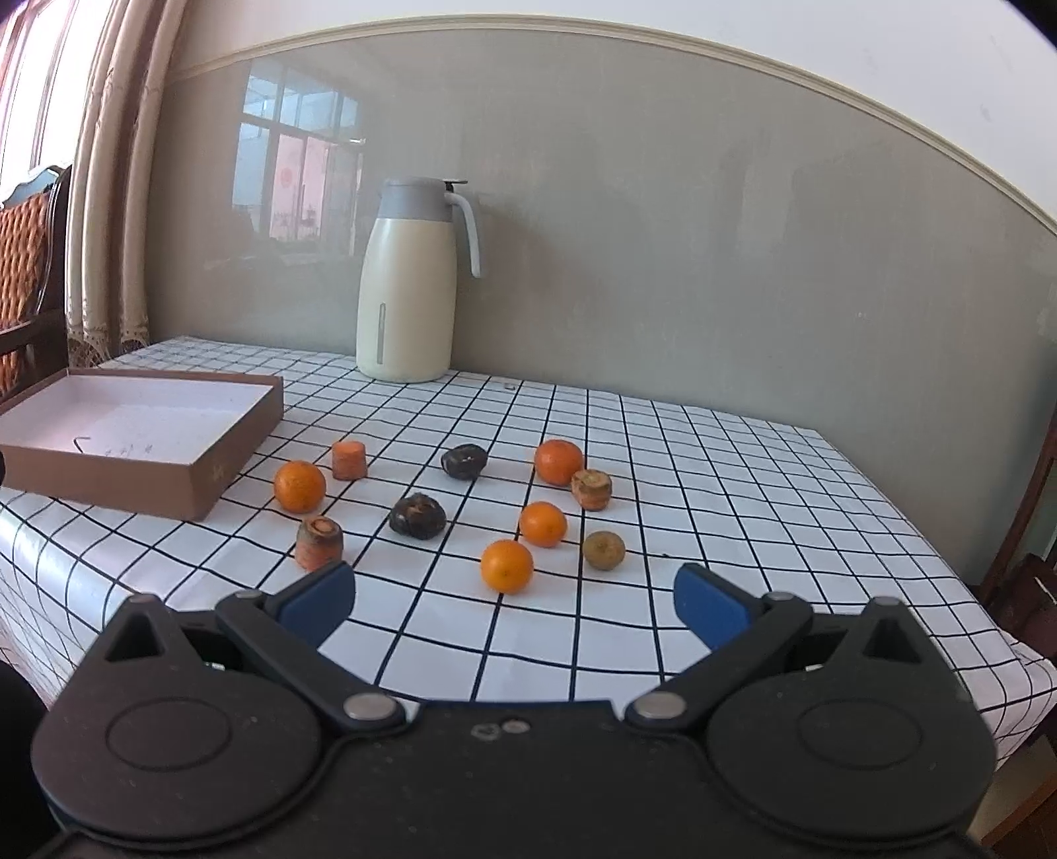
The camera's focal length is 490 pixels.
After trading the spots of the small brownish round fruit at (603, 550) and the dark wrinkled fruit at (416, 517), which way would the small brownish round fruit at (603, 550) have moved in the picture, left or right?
Left.

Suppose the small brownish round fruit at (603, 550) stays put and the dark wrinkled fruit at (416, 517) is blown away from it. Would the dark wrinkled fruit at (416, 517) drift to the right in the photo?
No.

